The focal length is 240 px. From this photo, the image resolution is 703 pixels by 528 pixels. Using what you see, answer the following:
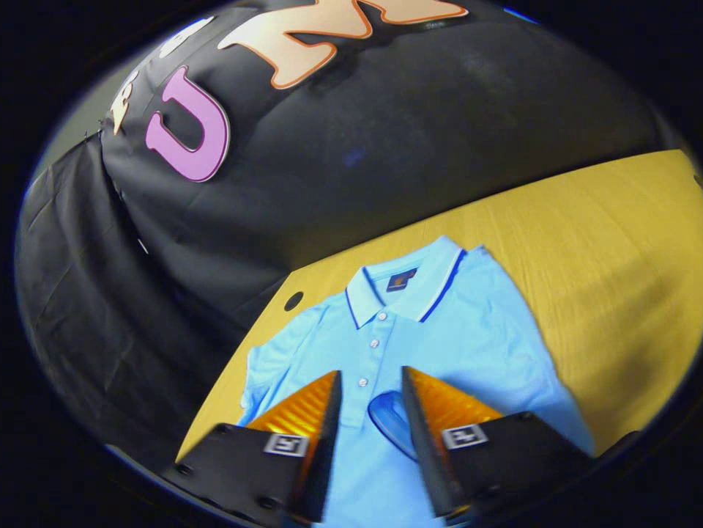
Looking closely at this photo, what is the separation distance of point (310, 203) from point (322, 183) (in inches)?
2.05

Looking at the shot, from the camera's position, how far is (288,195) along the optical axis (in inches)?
15.95

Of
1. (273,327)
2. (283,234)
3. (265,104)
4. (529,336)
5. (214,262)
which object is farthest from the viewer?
(214,262)

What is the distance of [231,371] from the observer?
1.236ft

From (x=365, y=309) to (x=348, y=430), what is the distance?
0.564 ft

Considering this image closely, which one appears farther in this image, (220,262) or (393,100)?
(220,262)

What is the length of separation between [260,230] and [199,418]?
496 mm

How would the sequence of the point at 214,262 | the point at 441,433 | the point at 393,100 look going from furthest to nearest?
the point at 214,262 → the point at 393,100 → the point at 441,433

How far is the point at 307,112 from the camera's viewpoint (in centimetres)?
28.1

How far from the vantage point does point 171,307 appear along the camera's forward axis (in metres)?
0.618

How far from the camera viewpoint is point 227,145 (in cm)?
33.6

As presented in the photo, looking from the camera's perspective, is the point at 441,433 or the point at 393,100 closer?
the point at 441,433

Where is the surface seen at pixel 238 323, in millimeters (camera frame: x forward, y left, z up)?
(697, 380, -219)

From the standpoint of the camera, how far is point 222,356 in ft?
2.365

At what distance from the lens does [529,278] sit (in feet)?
0.563

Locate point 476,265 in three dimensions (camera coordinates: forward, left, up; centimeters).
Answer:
(23.2, -13.7, -0.1)

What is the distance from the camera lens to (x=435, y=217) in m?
0.365

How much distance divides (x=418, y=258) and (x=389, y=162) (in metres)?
0.168

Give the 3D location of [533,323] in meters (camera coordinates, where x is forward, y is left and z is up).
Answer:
(0.138, -0.142, -0.052)

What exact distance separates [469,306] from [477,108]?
0.290 meters

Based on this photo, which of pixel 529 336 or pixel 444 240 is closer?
pixel 529 336

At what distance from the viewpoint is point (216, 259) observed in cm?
54.8

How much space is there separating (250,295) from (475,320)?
58.8 centimetres
